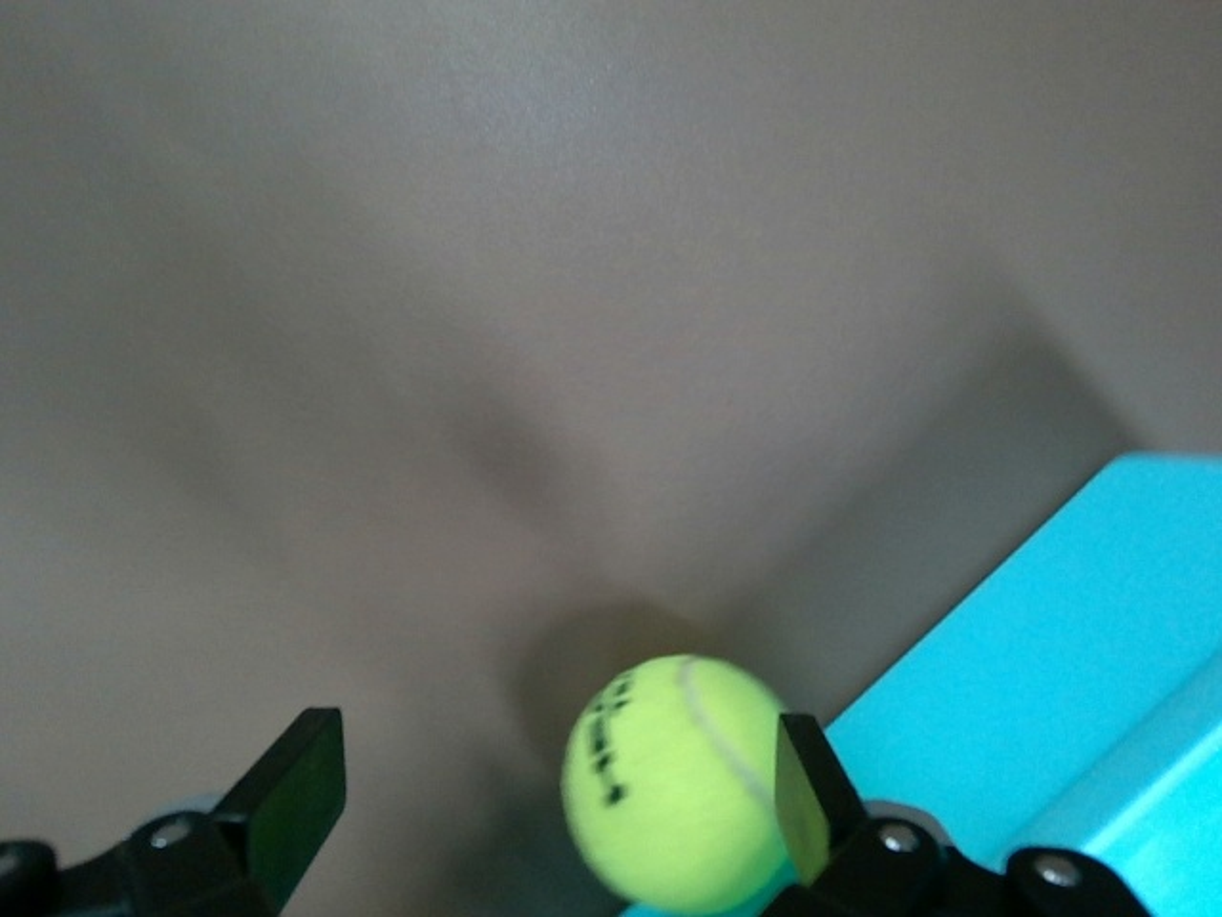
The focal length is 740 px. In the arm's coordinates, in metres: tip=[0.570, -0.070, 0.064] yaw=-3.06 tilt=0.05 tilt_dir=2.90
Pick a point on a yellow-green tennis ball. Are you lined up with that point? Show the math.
Yellow-green tennis ball: pixel (673, 746)
Where the gripper would land: (569, 628)
Error right in the image ~ 0.024 m
Error up in the image ~ -0.005 m
Image right, in the arm's axes = (cos(yaw), sin(yaw)) = (cos(-3.06), sin(-3.06)) = (-0.997, -0.082)
Image up, in the arm's axes = (-sin(yaw), cos(yaw)) = (0.082, -0.997)
Move = error right * image right + error up * image up = 0.024 * (-0.997, -0.082) + (-0.005) * (0.082, -0.997) = (-0.024, 0.003) m
New position = tip + move = (0.570, -0.070) + (-0.024, 0.003) = (0.546, -0.067) m
Length of the move = sqrt((-0.024)**2 + 0.003**2) = 0.024 m
Lined up (within 0.02 m)? 0.024 >= 0.02, so no
